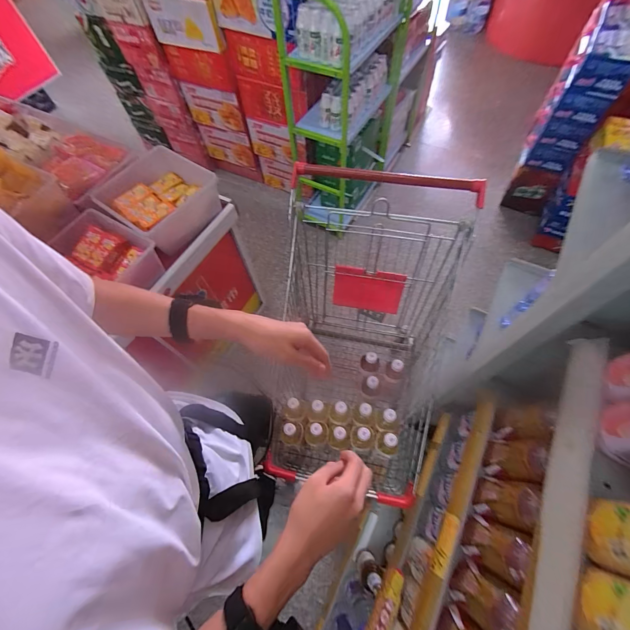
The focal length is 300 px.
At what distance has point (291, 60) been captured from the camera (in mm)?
1163

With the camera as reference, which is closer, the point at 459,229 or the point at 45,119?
the point at 459,229

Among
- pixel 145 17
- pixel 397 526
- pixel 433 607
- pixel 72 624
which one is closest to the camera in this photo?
pixel 72 624

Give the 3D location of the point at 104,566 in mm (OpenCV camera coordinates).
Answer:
(-151, 180, 218)

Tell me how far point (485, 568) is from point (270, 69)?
184.3 cm

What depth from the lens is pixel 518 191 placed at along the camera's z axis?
5.841 feet

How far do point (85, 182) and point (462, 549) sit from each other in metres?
1.37

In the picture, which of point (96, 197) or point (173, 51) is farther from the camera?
point (173, 51)

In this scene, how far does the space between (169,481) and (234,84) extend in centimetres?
182.2

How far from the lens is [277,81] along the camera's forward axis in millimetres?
1417

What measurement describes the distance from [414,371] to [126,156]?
119.7cm

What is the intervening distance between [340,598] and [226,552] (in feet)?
2.72

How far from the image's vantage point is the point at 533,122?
208.0 cm

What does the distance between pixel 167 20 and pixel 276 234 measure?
1.08 m

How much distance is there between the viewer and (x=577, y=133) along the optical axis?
1.45 meters

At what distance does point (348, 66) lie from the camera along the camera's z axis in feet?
3.60

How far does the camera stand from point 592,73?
1.30m

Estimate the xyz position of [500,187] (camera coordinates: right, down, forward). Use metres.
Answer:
(1.134, -0.782, 1.865)

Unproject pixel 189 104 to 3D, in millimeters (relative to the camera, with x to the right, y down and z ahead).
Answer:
(-722, -1209, 1748)

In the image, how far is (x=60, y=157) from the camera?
40.67 inches

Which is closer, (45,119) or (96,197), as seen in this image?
(96,197)

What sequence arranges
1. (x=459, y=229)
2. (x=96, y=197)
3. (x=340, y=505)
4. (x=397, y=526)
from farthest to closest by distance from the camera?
(x=397, y=526)
(x=96, y=197)
(x=459, y=229)
(x=340, y=505)

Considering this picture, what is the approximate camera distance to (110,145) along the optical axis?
1.05 m
